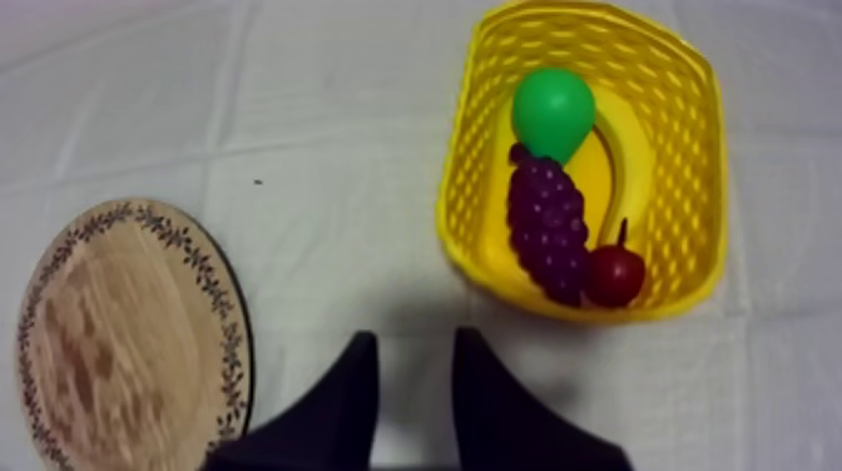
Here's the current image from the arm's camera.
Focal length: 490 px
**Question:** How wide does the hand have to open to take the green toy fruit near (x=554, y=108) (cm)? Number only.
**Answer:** 6.1

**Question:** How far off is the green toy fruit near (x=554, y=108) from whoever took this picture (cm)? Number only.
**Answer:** 32.8

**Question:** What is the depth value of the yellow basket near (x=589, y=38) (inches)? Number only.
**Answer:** 13.1

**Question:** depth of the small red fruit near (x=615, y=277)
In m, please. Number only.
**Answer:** 0.302

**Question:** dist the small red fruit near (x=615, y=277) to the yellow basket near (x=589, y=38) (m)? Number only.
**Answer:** 0.179

